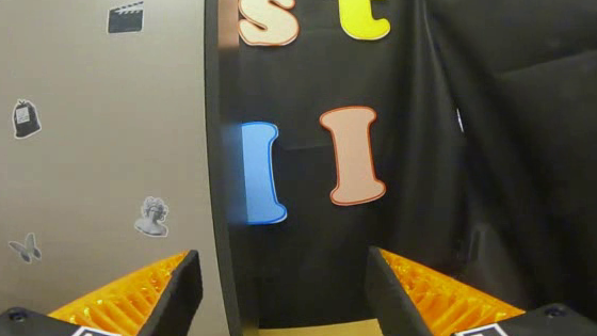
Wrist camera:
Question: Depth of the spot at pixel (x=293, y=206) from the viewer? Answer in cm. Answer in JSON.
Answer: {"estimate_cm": 89.6}

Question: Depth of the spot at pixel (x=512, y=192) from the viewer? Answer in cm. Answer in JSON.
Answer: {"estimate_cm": 71.6}

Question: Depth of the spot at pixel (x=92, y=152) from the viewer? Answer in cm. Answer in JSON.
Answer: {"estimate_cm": 31.9}

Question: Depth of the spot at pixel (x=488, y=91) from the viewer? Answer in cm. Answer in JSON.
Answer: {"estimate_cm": 74.3}

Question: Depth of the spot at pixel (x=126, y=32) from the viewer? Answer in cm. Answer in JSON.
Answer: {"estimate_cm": 31.7}

